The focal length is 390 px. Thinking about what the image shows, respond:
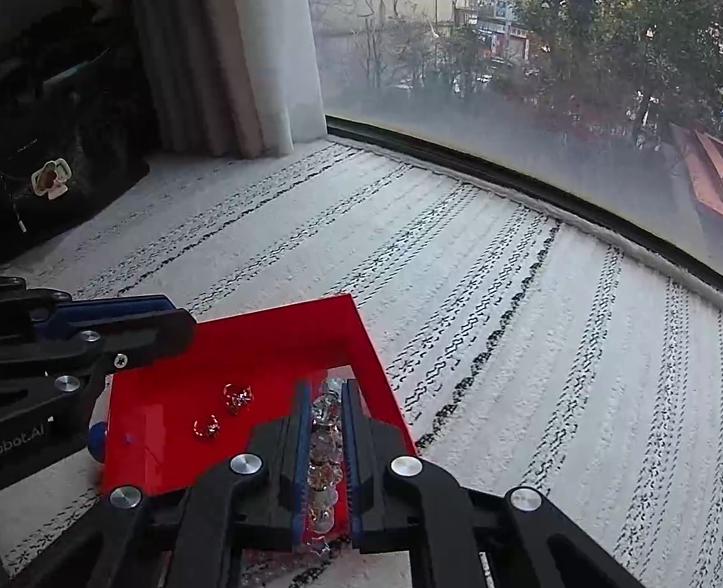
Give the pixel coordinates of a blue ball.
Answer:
[96, 441]

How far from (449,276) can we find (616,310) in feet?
0.69

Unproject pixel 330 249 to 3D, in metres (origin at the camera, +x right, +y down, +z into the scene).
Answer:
(-0.036, -0.053, 0.457)

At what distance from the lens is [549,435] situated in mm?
287

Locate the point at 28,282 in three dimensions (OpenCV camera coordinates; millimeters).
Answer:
(-468, -15, 406)

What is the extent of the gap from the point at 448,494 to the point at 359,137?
68.2 centimetres

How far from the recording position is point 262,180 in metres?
0.58

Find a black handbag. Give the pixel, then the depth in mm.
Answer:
(39, 183), 376 mm

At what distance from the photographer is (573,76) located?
1.384 feet

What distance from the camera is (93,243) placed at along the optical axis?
0.47m

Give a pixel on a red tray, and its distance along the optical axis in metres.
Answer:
(274, 336), 0.329 metres

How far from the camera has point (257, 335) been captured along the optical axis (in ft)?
1.06

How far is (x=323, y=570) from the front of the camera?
0.700 ft

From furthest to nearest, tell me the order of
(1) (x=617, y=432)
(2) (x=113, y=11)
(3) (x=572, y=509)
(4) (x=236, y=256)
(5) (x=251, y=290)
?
(2) (x=113, y=11) > (4) (x=236, y=256) > (5) (x=251, y=290) > (1) (x=617, y=432) > (3) (x=572, y=509)

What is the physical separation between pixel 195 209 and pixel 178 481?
397 millimetres

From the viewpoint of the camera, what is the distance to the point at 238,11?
18.77 inches

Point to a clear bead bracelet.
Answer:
(325, 451)

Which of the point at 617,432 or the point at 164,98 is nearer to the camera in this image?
the point at 617,432

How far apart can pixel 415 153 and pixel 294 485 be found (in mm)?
621

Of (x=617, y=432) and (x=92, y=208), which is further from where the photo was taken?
(x=92, y=208)

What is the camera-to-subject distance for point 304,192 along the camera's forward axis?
0.55 meters
